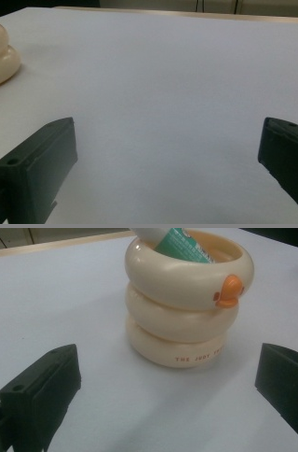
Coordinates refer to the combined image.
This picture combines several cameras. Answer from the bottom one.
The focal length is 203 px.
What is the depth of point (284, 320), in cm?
26.2
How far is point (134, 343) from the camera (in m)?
0.190
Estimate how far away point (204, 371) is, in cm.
19.3
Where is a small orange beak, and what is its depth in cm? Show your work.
Position in the image: (229, 291)
Opposite edges: (221, 306), (239, 278)
Span in pixels = √((239 - 221)² + (306 - 278)²) = 33 px
Actual span ≈ 2.0 cm
Depth = focal length × actual span / span in pixels = 203 × 2.0 / 33 = 12.3 cm
